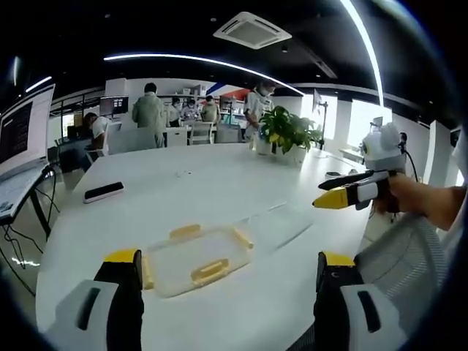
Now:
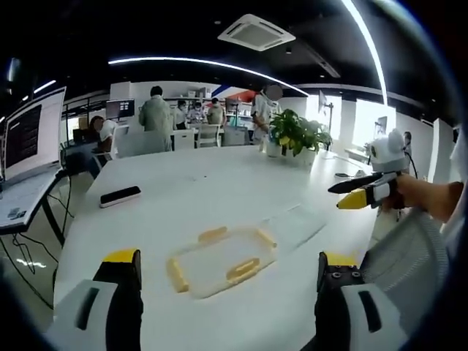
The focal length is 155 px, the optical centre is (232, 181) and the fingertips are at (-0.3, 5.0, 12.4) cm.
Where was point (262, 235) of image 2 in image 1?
[238, 235]
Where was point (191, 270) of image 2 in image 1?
[160, 268]
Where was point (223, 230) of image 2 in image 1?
[196, 228]
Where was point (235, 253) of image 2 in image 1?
[206, 252]
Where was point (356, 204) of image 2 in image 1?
[336, 203]
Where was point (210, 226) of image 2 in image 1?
[185, 223]
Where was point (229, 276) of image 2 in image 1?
[194, 277]
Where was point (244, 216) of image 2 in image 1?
[222, 214]
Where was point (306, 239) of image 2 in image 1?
[288, 240]
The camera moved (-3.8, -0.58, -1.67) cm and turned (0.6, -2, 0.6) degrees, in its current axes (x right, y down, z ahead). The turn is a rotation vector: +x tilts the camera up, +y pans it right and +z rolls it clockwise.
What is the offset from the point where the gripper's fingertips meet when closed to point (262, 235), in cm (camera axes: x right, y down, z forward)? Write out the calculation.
Same point in image 1: (238, 235)
Lens distortion: too large to triangulate
Depth ~ 31.1 cm
Right of the camera ~ 6.5 cm
Down from the camera ~ 11.6 cm
Offset = (right, down, depth) - fingertips = (6.5, 11.6, 31.1) - (-0.3, 5.0, 12.4) = (6.8, 6.6, 18.7) cm
Between the fingers? no
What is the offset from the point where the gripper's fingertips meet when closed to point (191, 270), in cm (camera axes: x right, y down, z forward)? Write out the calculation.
Same point in image 1: (160, 268)
Lens distortion: too large to triangulate
Depth ~ 22.0 cm
Right of the camera ~ -6.8 cm
Down from the camera ~ 14.9 cm
Offset = (right, down, depth) - fingertips = (-6.8, 14.9, 22.0) - (-0.3, 5.0, 12.4) = (-6.5, 9.9, 9.6) cm
Between the fingers? no
